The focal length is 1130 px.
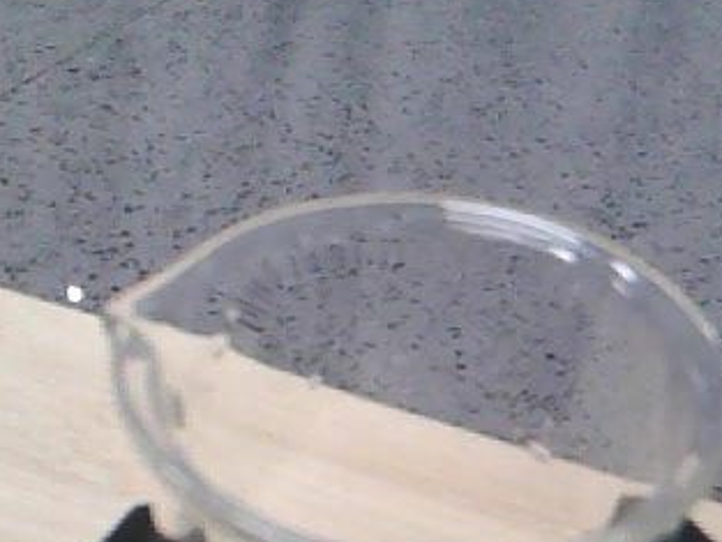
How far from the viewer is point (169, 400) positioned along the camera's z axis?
0.229ft

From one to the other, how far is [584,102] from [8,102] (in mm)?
161

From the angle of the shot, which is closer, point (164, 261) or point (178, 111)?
point (164, 261)

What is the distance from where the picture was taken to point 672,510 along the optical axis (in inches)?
3.44

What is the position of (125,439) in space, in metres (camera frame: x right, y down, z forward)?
(-0.034, 0.024, 0.165)

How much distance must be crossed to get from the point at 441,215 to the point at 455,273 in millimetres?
13

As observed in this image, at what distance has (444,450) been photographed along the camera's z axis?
11.4 centimetres

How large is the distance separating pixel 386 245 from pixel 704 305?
0.580 feet

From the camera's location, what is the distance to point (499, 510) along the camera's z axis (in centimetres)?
10.9

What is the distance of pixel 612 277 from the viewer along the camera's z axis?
0.082 meters

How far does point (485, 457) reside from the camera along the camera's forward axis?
11.4 centimetres

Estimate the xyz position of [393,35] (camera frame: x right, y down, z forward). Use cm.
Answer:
(1.0, -7.5, 36.2)

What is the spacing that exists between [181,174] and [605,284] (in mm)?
201

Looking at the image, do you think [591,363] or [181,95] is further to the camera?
[181,95]

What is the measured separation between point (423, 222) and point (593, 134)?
0.244 meters

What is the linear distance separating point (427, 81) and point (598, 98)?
5.2 cm

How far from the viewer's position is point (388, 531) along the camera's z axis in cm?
10.6

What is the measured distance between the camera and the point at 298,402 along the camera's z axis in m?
0.108

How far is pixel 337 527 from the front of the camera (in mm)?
106

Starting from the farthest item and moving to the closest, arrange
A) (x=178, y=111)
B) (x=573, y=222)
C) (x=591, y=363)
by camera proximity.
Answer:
(x=178, y=111)
(x=573, y=222)
(x=591, y=363)

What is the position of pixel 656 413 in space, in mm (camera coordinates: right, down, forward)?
(22, 11, 85)

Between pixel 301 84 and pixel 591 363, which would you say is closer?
pixel 591 363

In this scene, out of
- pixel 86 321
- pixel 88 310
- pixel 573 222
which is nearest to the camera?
pixel 86 321
